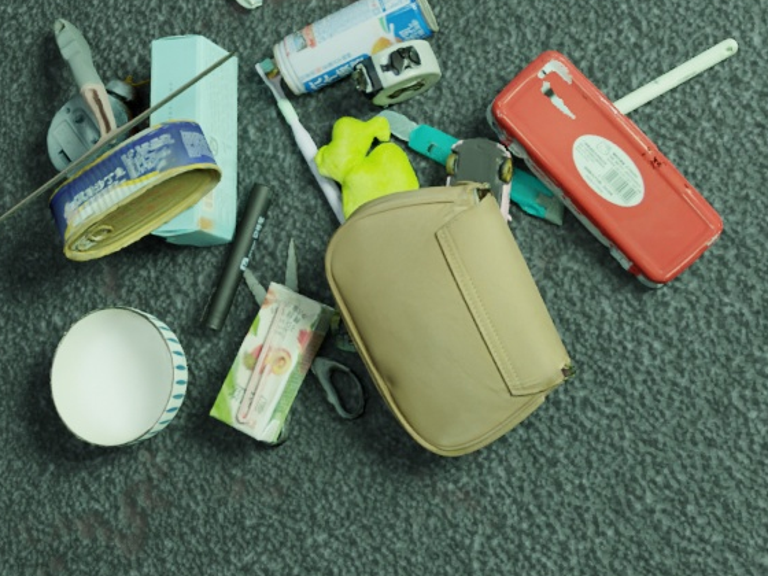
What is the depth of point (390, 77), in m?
1.034
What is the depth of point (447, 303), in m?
0.922
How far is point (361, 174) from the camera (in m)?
1.041
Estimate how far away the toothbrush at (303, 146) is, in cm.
108.7
